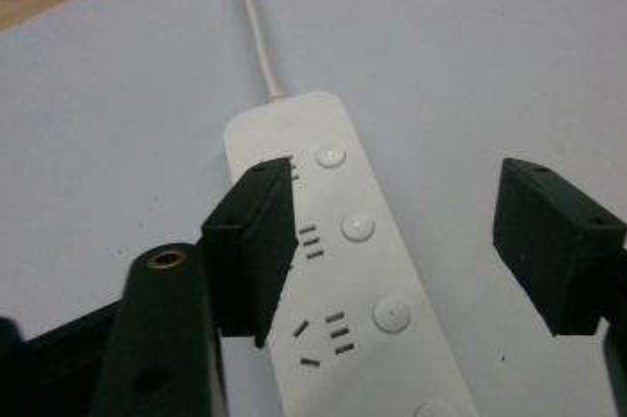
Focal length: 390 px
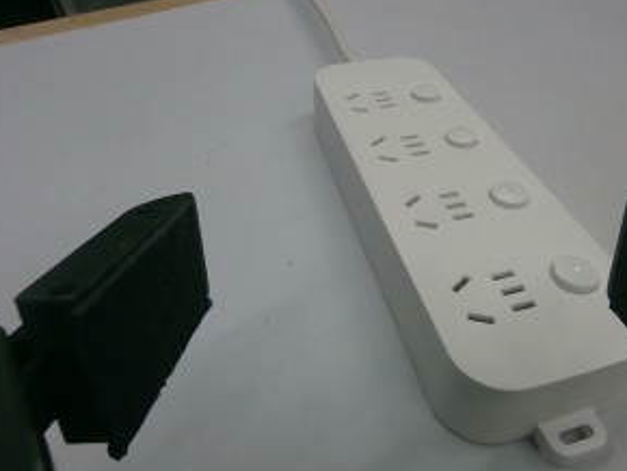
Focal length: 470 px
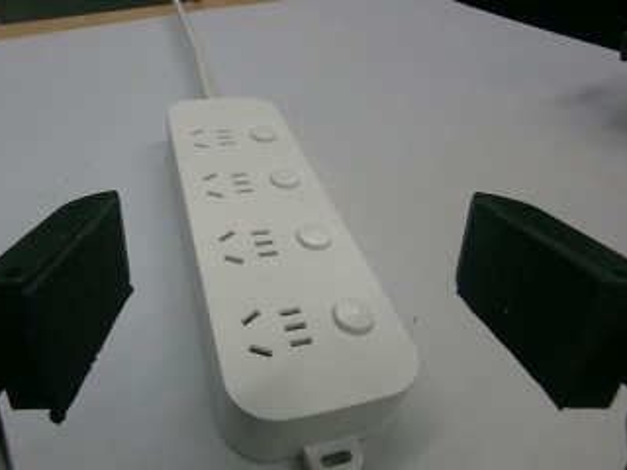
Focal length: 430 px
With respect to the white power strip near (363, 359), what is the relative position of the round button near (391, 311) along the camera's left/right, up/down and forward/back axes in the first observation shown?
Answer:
1.1 centimeters right, then 1.7 centimeters up, then 0.6 centimeters forward.
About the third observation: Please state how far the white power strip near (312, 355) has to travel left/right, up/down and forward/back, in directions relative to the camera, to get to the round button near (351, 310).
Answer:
1.5 centimeters right, then 1.3 centimeters up, then 1.2 centimeters forward.
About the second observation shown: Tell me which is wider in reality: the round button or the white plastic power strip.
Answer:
The white plastic power strip.
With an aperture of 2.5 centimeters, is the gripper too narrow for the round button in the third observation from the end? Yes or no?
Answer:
No.
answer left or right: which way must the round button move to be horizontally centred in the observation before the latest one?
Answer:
Left.
